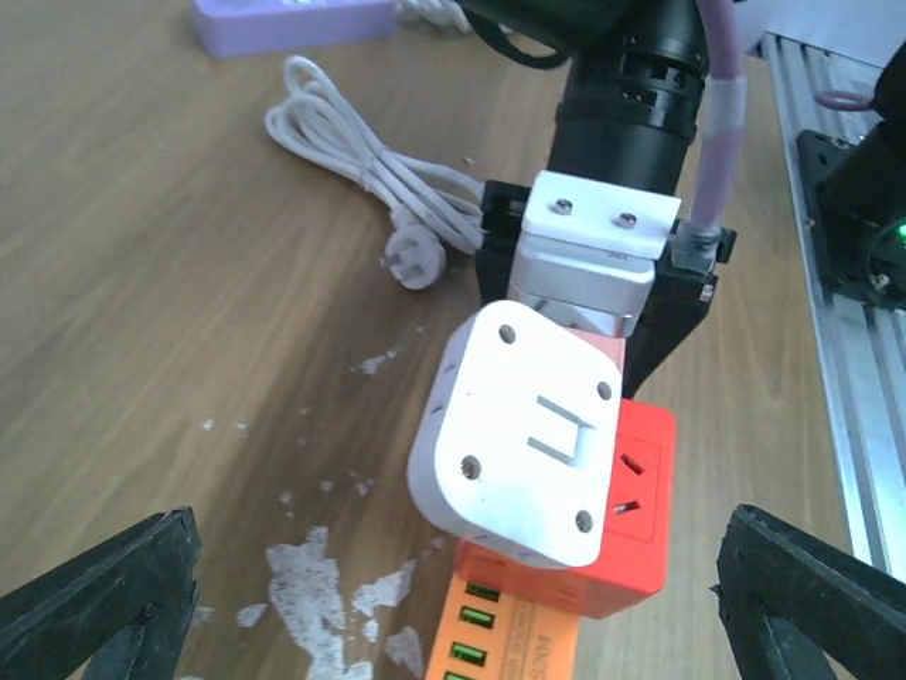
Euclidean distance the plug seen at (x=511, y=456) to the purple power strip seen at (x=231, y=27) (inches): 16.2
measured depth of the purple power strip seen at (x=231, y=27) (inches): 15.9
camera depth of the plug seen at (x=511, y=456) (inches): 5.4
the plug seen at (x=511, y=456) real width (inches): 2.1
